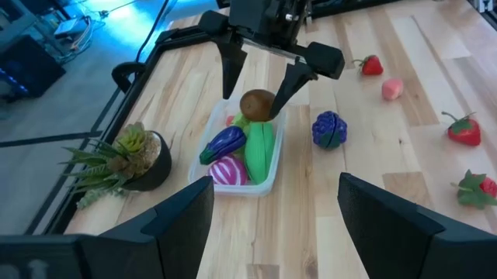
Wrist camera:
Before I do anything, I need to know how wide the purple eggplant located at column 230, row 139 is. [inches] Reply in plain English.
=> Width-wise, the purple eggplant located at column 230, row 139 comes in at 1.1 inches.
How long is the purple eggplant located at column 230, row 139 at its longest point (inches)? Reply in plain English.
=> Along its longest axis, the purple eggplant located at column 230, row 139 measures 2.7 inches.
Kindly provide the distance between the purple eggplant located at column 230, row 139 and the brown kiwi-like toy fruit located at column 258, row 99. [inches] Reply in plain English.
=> As the crow flies, the purple eggplant located at column 230, row 139 to the brown kiwi-like toy fruit located at column 258, row 99 is 3.2 inches.
